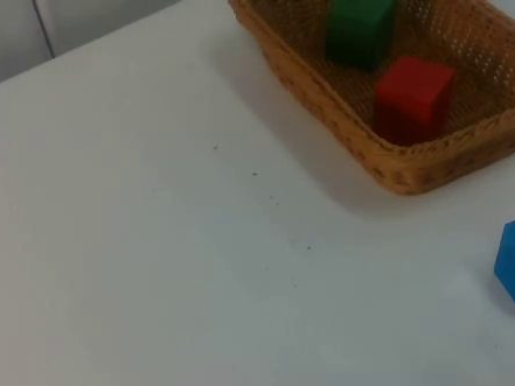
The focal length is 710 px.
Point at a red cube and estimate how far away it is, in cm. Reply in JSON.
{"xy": [415, 90], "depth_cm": 56.2}
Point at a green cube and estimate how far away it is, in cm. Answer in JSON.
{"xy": [361, 23], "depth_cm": 62.7}
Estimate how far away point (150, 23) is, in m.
0.745
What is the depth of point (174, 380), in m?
0.467
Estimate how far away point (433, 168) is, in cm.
53.7
